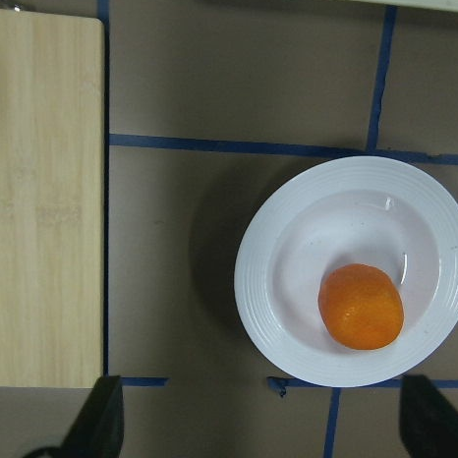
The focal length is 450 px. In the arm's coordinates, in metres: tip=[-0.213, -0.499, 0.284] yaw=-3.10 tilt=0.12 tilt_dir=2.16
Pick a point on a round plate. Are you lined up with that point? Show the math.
Round plate: at (374, 211)
Going straight down, the gripper lands at: (215, 221)
Error right in the image ≈ 0.152 m
Error up in the image ≈ 0.009 m
Image right, in the arm's axes = (cos(yaw), sin(yaw)) = (cos(-3.10), sin(-3.10)) = (-0.999, -0.042)
Image up, in the arm's axes = (-sin(yaw), cos(yaw)) = (0.042, -0.999)
Move = error right × image right + error up × image up = 0.152 × (-0.999, -0.042) + 0.009 × (0.042, -0.999) = (-0.151, -0.015) m
Goal = tip + move = (-0.213, -0.499) + (-0.151, -0.015) = (-0.364, -0.514) m
Length of the move = √((-0.151)² + (-0.015)²) = 0.152 m
Lined up (within 0.02 m)? 0.152 ≥ 0.02, so no
